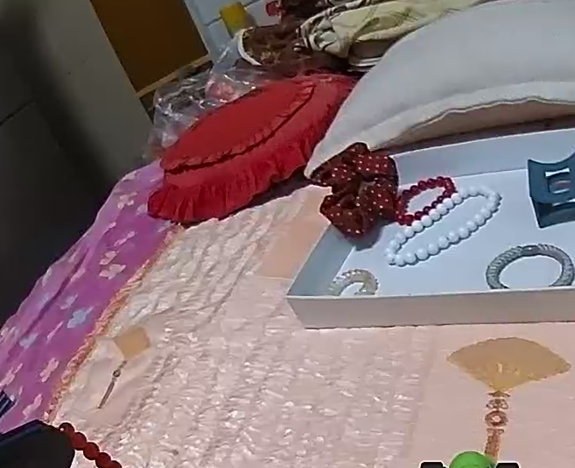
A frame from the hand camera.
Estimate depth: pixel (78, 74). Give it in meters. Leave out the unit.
1.82
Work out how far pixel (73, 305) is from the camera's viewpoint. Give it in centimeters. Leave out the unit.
76
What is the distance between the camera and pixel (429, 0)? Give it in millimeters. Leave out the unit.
963
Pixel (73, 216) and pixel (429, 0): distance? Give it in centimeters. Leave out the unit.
122
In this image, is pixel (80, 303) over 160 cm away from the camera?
no
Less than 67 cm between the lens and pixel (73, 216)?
no
